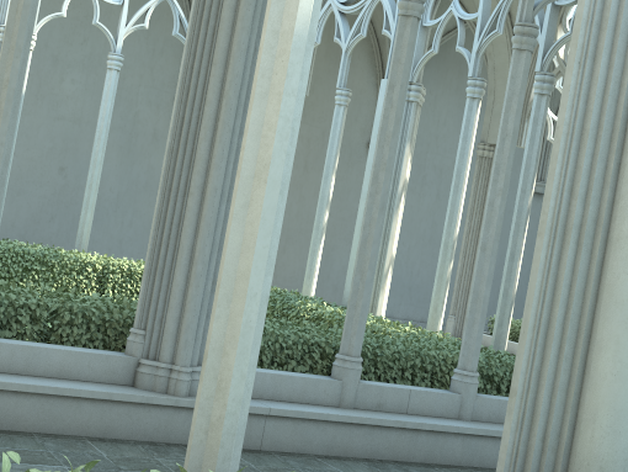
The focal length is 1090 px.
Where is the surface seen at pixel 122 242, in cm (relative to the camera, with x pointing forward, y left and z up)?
(2168, 382, -12)

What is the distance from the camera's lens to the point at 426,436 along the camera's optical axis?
9606 millimetres

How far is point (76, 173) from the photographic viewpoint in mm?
21121

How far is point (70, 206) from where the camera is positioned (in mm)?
21122

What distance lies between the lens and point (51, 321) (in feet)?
29.0

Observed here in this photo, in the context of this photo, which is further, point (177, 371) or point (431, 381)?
point (431, 381)

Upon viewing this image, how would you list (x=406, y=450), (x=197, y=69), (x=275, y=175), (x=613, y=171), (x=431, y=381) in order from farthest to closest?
(x=431, y=381)
(x=406, y=450)
(x=197, y=69)
(x=613, y=171)
(x=275, y=175)

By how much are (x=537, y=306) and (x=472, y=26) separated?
17.0 meters

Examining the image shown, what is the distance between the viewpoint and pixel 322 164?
77.6 ft

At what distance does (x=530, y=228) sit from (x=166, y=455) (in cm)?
1961

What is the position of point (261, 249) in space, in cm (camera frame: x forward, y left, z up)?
(390, 19, -5)

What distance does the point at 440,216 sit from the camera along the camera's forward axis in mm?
25236

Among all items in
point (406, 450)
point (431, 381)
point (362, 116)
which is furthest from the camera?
point (362, 116)

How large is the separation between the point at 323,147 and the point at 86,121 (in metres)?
5.29

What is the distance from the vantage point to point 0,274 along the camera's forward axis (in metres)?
15.4

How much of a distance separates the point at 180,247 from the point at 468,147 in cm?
589

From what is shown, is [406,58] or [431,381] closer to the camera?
[406,58]

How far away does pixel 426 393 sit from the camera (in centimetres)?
993

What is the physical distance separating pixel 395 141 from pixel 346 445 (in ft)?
8.67

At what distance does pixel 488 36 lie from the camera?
13394 mm

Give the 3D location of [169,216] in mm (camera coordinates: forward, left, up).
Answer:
(8617, 1148, 157)

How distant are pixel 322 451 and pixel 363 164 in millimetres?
15465

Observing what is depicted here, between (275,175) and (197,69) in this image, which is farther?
(197,69)
